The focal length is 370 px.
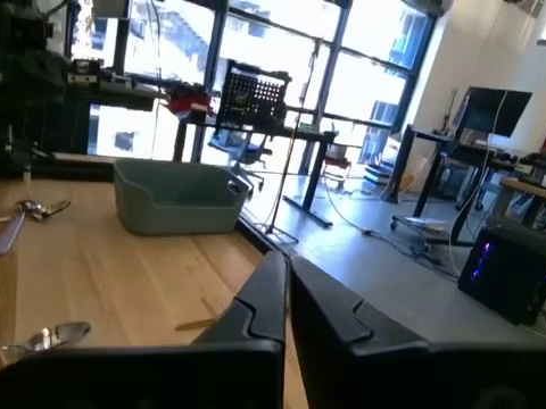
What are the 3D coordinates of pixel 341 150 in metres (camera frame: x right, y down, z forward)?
(0.828, -0.654, 4.494)

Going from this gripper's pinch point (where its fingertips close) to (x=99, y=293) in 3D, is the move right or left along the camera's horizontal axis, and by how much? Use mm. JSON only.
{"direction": "left", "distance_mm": 192}

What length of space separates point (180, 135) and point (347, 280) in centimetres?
156.4

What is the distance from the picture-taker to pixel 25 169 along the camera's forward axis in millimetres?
616

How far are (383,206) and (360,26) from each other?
2.108 m

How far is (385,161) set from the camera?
16.483ft

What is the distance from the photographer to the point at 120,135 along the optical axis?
3376 millimetres

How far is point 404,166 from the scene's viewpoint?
448.4 cm

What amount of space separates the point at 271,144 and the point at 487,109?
1923 millimetres

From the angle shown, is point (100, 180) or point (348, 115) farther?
point (348, 115)

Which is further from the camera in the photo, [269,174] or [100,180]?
[269,174]

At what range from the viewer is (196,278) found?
1.511ft

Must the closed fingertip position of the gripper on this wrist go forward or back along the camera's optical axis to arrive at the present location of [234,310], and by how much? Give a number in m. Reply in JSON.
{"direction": "back", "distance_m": 0.041}

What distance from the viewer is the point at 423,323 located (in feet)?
7.189

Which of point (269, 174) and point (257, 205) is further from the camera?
point (269, 174)

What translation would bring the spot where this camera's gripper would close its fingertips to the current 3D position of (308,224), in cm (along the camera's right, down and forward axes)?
(30.9, 15.9, 319.5)

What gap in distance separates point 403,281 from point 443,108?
10.301ft

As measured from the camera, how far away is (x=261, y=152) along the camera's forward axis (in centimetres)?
366.1

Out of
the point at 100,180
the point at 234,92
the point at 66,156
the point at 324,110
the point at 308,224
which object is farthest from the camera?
the point at 324,110

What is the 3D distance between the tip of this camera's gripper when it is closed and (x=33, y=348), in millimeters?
288

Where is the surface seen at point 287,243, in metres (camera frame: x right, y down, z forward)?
(0.105, 0.297, 2.804)

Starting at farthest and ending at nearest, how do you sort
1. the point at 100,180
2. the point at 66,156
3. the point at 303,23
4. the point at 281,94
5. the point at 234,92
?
the point at 303,23, the point at 281,94, the point at 234,92, the point at 66,156, the point at 100,180

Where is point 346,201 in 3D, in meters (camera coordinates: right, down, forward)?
(0.839, -0.033, 4.275)

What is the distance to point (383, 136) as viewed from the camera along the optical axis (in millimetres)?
5015

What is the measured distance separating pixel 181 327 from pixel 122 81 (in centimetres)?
95.3

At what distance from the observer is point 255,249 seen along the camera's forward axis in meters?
0.579

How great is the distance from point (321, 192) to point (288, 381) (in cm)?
408.3
